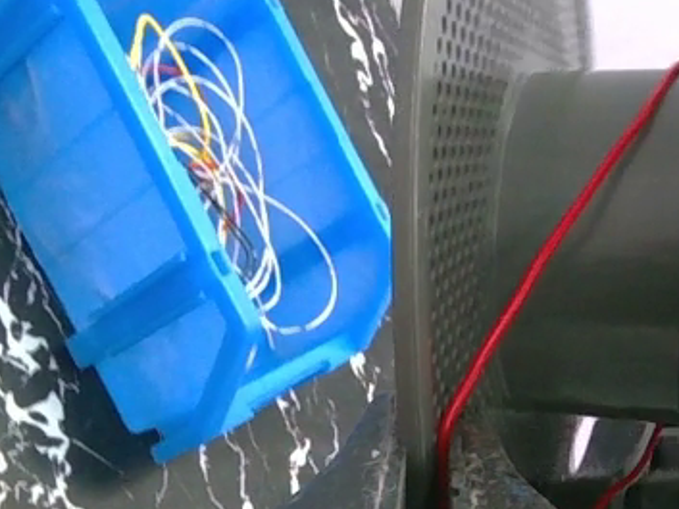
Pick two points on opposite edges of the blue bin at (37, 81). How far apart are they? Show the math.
Physical size ≈ 17.5 cm
Opposite edges: (19, 223), (311, 68)
Size in pixels = √((311 - 19)² + (223 - 68)²) = 331 px
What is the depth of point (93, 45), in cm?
34.4
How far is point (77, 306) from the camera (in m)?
0.403
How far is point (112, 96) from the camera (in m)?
0.347
